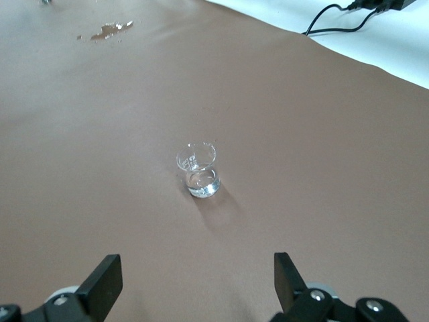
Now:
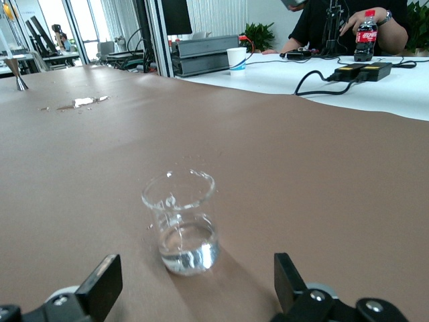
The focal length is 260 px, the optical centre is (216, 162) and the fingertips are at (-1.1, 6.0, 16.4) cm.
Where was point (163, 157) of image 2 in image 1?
[186, 107]
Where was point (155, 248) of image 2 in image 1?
[183, 182]
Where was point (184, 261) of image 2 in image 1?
[199, 191]
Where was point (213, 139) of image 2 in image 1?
[226, 90]
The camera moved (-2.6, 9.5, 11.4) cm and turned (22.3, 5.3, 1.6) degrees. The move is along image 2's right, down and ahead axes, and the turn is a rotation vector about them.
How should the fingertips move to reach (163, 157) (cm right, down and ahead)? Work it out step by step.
In image 1: (186, 107)
Lens distortion: small
With the camera's turn undone = (186, 107) rotated by (-22.3, -5.3, -1.6) degrees = (161, 211)
Disparity in y = 211 - 157 = 54 px
Pixels from centre = 211 - 162 = 49 px
Depth = (focal length * move down - pixels from centre * move ahead) / disparity = (260 * 9.5 - 49 * 11.4) / 54 = (2470 - 558.6) / 54 = 1911.4 / 54 = 35.4 cm
Right of the camera = (x - centre x) * depth / focal length = (163 - 216) * 35.4 / 260 = -7.2 cm
Down from the camera = (y - centre y) * depth / focal length = (157 - 162) * 35.4 / 260 = -0.7 cm
Offset = (right, down, depth) - fingertips = (-7.2, -0.7, 35.4) - (-1.1, 6.0, 16.4) = (-6.1, -6.7, 19.0) cm
Between the fingers? no
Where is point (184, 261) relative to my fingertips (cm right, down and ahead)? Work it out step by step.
In image 1: (199, 191)
Lens distortion: small
With the camera's turn undone = (199, 191) rotated by (-22.3, -5.3, -1.6) degrees = (173, 306)
Disparity in y = 306 - 261 = 45 px
Pixels from centre = 306 - 162 = 144 px
Depth = (focal length * move down - pixels from centre * move ahead) / disparity = (260 * 9.5 - 144 * 11.4) / 45 = (2470 - 1641.6) / 45 = 828.4 / 45 = 18.4 cm
Right of the camera = (x - centre x) * depth / focal length = (184 - 216) * 18.4 / 260 = -2.3 cm
Down from the camera = (y - centre y) * depth / focal length = (261 - 162) * 18.4 / 260 = 7.0 cm
Offset = (right, down, depth) - fingertips = (-2.3, 7.0, 18.4) - (-1.1, 6.0, 16.4) = (-1.2, 1.0, 2.0) cm
Between the fingers? no
